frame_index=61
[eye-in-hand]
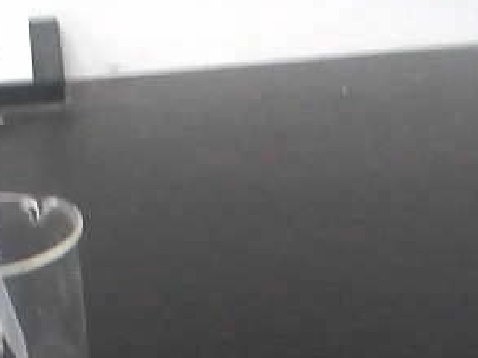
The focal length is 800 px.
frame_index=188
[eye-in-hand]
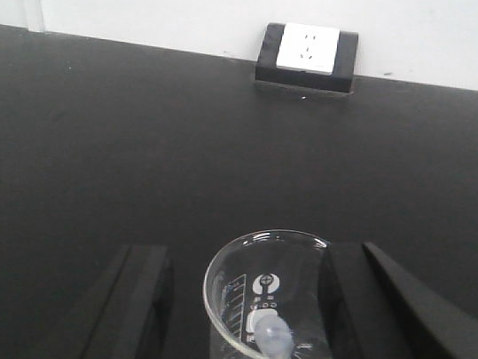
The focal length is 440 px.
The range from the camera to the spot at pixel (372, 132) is 54 cm.
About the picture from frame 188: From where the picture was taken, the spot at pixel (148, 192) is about 41 cm away.
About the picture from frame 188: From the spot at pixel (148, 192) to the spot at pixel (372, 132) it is 29 cm.
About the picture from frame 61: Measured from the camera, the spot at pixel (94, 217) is 56 cm away.
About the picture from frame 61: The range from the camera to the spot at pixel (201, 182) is 61 cm.
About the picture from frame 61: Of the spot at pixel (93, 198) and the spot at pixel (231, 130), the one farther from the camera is the spot at pixel (231, 130).
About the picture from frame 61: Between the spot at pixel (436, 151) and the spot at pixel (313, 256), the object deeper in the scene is the spot at pixel (436, 151).
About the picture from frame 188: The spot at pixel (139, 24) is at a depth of 76 cm.
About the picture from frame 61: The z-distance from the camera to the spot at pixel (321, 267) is 49 cm.
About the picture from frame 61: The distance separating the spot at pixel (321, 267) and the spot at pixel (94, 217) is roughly 17 cm.
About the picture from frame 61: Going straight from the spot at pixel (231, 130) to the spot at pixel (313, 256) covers 24 cm.
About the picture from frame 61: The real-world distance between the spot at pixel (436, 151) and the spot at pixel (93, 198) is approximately 27 cm.
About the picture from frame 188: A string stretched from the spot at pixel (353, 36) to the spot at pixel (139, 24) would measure 37 cm.
